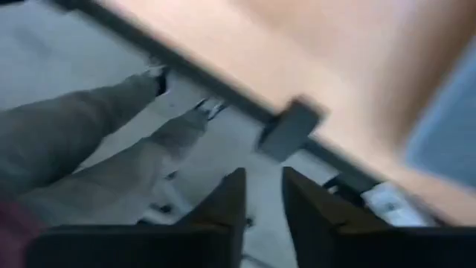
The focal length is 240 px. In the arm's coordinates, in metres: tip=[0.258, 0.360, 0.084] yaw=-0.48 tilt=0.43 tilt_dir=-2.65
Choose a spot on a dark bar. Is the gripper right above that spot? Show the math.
Dark bar: pixel (290, 129)
Spot straight below the gripper: (283, 90)
Gap right in the image ≈ 0.009 m
Gap up in the image ≈ -0.028 m
Image right, in the arm's axes = (cos(yaw), sin(yaw)) = (cos(-0.48), sin(-0.48)) = (0.887, -0.462)
Image up, in the arm's axes = (-sin(yaw), cos(yaw)) = (0.462, 0.887)
Move = gap right × image right + gap up × image up = 0.009 × (0.887, -0.462) + (-0.028) × (0.462, 0.887) = (-0.005, -0.029) m
Goal = tip + move = (0.258, 0.360) + (-0.005, -0.029) = (0.253, 0.331) m
Length of the move = √((-0.005)² + (-0.029)²) = 0.029 m
Lined up (within 0.02 m)? 0.029 ≥ 0.02, so no
